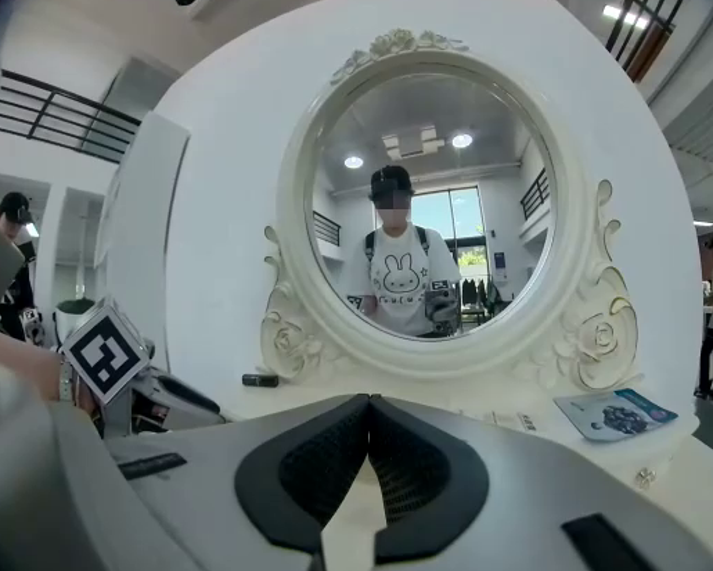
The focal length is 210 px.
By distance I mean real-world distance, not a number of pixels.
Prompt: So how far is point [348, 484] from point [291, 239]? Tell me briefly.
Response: The distance is about 369 mm.

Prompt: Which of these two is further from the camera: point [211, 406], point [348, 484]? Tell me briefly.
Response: Point [211, 406], it's more distant.

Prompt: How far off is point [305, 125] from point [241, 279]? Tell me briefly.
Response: Estimated: 387 mm.

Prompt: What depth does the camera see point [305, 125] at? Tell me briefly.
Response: Close to 383 mm.

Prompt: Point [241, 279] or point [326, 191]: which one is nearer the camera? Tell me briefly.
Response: Point [326, 191] is the nearer one.

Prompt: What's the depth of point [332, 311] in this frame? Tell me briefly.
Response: It's about 335 mm away.

